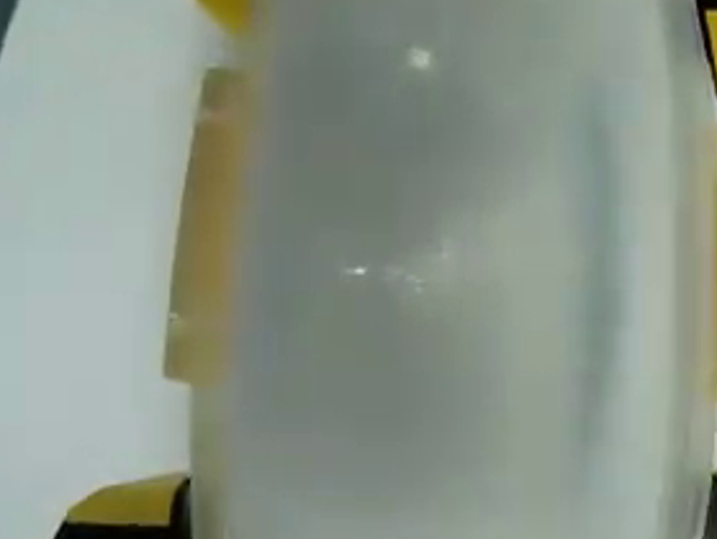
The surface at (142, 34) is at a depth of 7.2 in.
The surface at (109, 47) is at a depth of 7.2 in.
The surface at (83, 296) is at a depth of 6.9 in.
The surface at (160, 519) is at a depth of 3.3 in.
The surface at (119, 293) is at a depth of 6.8 in.
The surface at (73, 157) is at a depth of 7.1 in.
